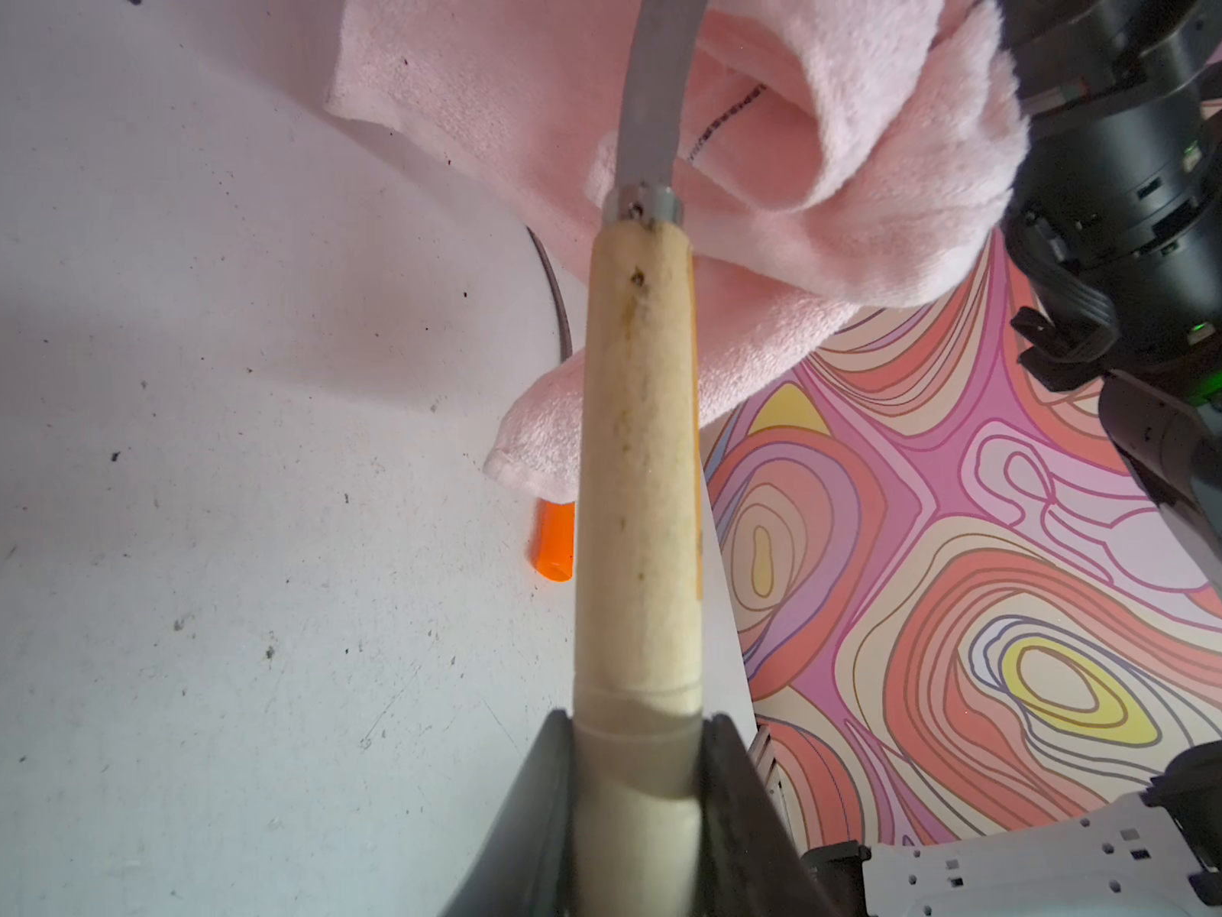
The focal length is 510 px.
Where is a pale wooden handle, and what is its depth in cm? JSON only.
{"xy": [639, 549], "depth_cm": 8.1}
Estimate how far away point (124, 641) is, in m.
0.156
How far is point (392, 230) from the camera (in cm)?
29.8
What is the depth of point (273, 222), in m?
0.232
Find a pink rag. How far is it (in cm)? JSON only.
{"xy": [853, 141], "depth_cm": 12.6}
